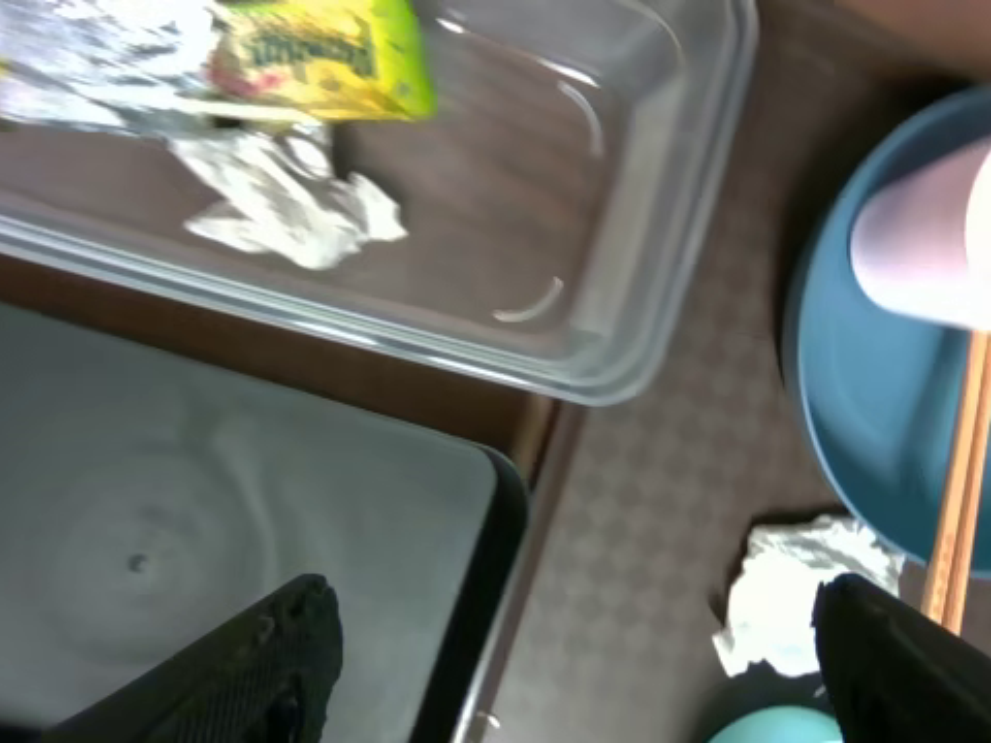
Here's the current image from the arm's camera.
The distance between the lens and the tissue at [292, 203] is 0.228 m.
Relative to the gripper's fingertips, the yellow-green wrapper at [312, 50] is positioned 0.086 m to the left, 0.071 m up and 0.174 m forward.
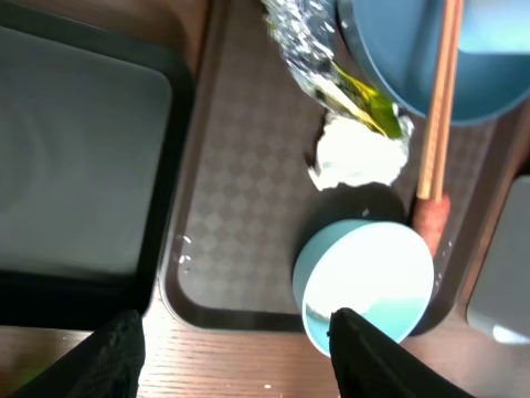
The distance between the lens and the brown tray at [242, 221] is 0.288 m.
